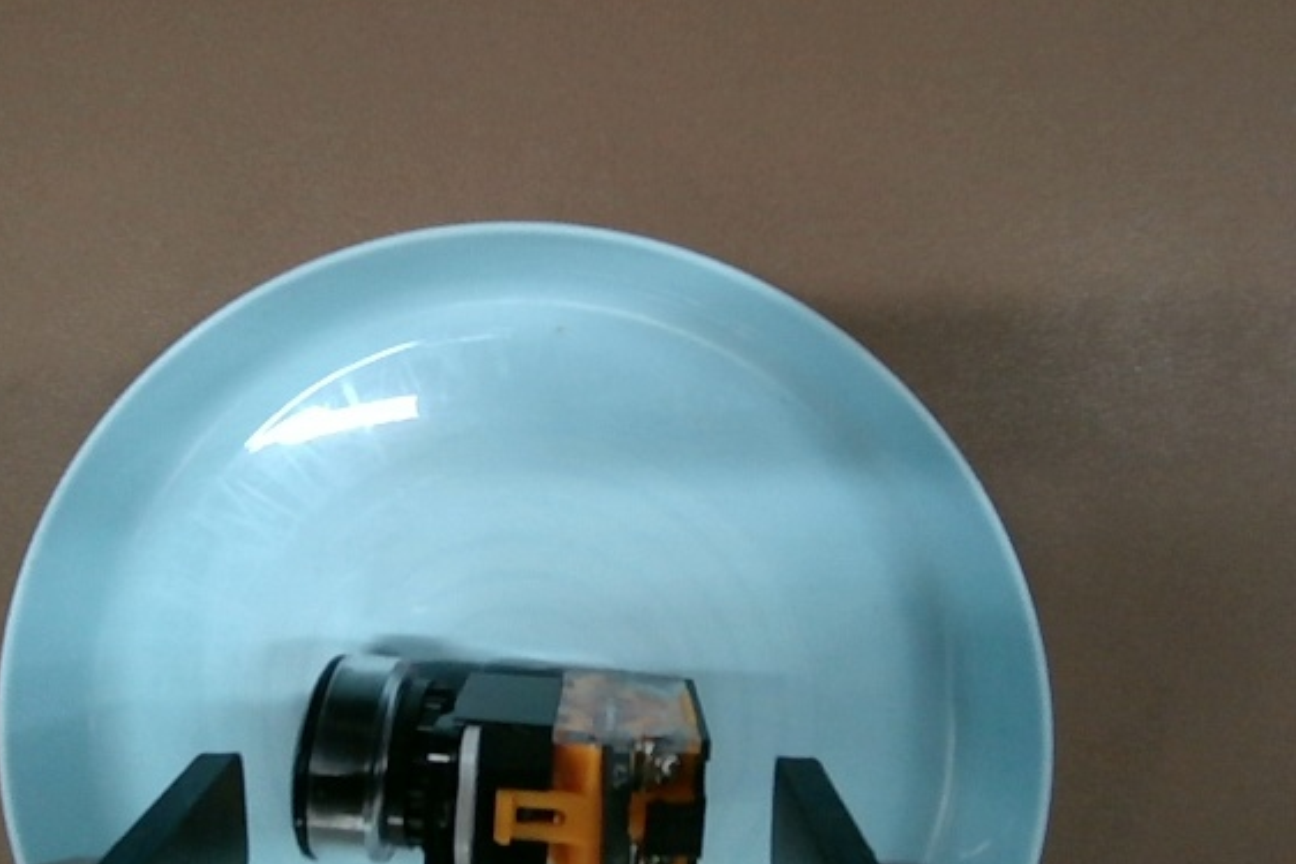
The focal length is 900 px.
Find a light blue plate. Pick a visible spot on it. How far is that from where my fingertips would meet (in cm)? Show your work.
Where the fingertips would meet: at (509, 806), depth: about 16.4 cm
Light blue plate: at (515, 441), depth: about 16.5 cm
Forward = object depth - fingertip depth = 16.5 - 16.4 = 0.1 cm
Right of the fingertips: about 0.1 cm
Down from the fingertips: about -6.7 cm
Distance = sqrt(forward^2 + right^2 + down^2) = sqrt(0.1^2 + 0.1^2 + (-6.7)^2) = 6.7 cm
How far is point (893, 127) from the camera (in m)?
0.16
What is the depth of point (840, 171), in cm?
16.4
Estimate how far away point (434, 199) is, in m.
0.17
